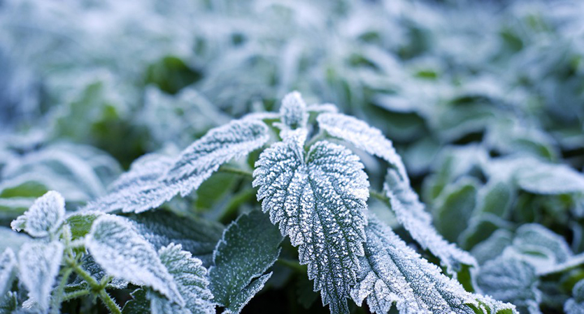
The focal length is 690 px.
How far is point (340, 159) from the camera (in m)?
0.209
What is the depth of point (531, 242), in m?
0.264
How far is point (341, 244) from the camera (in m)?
0.196
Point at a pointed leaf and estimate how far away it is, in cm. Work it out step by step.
Position in the image: (422, 223)
Endpoints: (386, 177), (459, 269)
Span in the image = √((459 - 386)² + (269 - 177)²) = 117 px
Real span ≈ 3.8 cm
Depth = focal length × real span / span in the image = 690 × 3.8 / 117 = 22.4 cm
